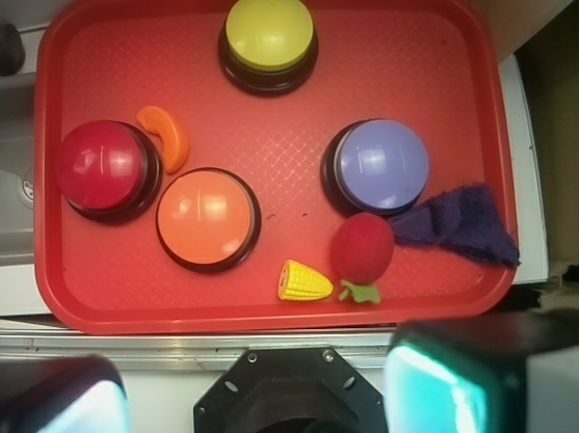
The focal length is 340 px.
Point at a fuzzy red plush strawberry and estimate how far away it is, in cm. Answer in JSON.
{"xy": [362, 248], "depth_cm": 25.2}
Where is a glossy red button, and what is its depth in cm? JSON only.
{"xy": [103, 167], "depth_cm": 25.8}
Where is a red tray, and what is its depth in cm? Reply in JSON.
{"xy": [78, 300], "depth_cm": 28.9}
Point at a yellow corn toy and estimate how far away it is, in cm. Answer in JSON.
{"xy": [304, 282], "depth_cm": 26.7}
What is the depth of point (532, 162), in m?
0.302
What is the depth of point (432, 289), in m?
0.293
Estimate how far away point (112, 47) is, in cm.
29.7
